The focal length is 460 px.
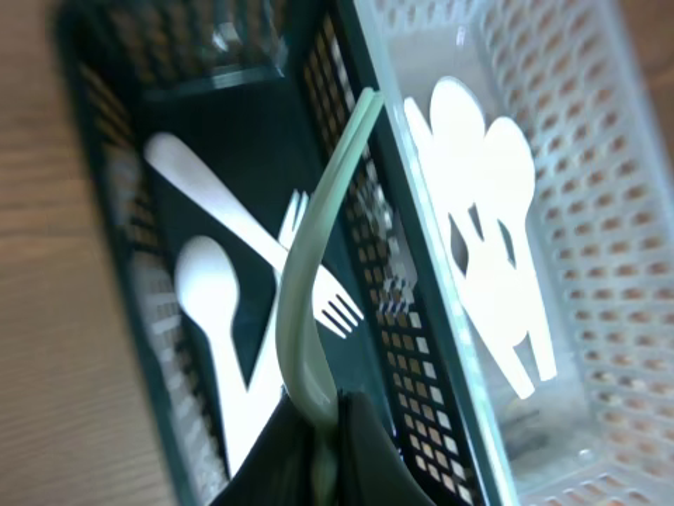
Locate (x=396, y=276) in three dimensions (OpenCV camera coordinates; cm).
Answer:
(2.9, 1.1, 22.3)

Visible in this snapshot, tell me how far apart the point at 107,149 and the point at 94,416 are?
0.15m

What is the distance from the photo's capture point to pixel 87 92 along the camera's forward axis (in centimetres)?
18.1

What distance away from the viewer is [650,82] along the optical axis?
13.74 inches

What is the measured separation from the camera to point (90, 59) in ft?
0.63

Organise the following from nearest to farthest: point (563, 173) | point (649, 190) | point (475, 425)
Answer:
point (475, 425) < point (649, 190) < point (563, 173)

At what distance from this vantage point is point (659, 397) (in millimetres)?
259

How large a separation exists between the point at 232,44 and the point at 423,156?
13.2 centimetres

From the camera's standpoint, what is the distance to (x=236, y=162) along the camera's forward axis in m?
0.27

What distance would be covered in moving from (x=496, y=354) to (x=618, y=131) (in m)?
0.15

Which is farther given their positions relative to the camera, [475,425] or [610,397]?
[610,397]

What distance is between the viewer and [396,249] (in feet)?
0.71

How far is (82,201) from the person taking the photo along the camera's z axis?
252 mm

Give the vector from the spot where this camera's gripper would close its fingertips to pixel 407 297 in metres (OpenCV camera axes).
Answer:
(0.038, -0.013, 0.122)

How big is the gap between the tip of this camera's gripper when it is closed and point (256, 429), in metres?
0.17

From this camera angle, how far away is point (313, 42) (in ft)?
0.78

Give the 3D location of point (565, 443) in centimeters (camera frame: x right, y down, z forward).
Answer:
(15.1, 12.6, 30.6)

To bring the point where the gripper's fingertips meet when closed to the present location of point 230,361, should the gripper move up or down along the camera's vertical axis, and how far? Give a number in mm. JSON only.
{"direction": "down", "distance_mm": 26}

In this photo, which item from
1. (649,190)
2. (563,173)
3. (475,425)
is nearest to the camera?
(475,425)

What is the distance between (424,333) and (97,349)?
17.8 centimetres

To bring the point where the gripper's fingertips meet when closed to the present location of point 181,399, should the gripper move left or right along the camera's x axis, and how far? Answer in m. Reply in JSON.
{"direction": "left", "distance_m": 0.063}

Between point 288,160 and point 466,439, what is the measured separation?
0.588ft

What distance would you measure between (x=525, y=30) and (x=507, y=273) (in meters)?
0.14

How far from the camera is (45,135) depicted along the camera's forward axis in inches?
9.86

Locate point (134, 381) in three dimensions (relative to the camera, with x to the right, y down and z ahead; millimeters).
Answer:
(-114, 72, 251)

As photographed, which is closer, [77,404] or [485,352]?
[77,404]
